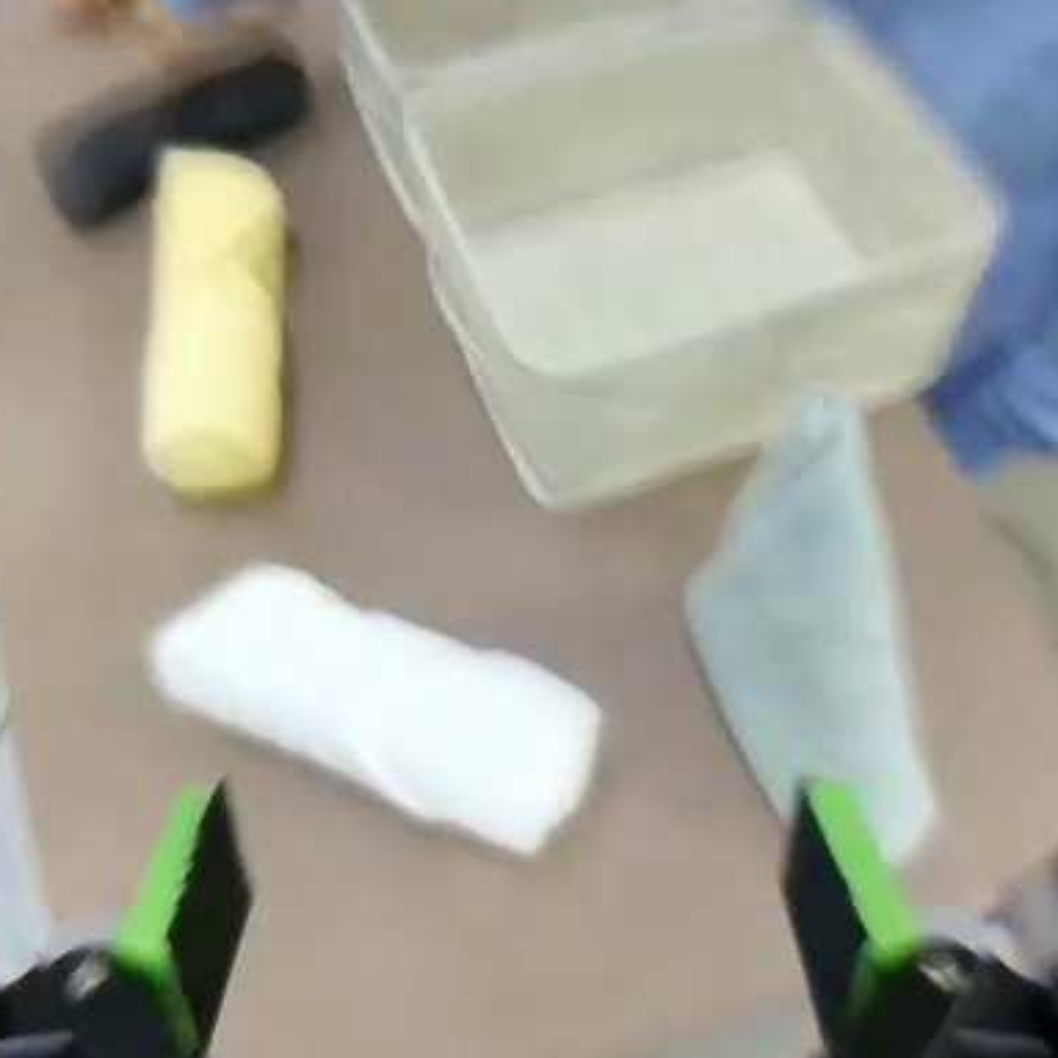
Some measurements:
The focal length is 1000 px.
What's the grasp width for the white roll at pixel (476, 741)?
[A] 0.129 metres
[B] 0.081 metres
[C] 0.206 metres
B

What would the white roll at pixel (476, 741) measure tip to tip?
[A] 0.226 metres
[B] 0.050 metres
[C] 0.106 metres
A

